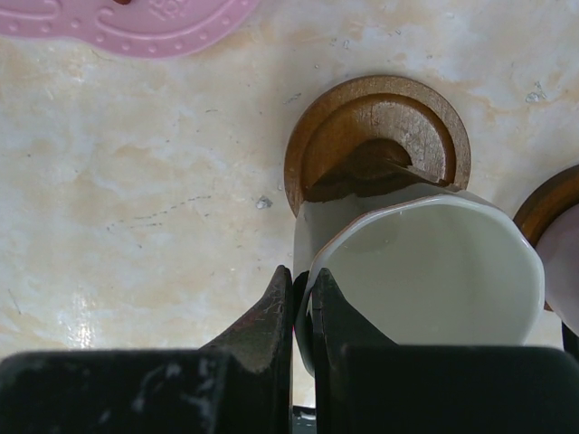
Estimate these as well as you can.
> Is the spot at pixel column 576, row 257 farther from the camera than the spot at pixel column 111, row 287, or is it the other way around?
The spot at pixel column 111, row 287.
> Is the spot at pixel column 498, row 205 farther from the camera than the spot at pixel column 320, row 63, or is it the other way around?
The spot at pixel column 498, row 205.
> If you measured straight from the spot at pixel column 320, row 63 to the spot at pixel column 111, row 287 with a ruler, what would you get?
19.4cm.
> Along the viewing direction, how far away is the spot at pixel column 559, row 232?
22.4cm.
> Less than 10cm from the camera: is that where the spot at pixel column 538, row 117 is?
No.
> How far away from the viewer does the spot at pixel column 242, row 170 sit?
23.4cm.
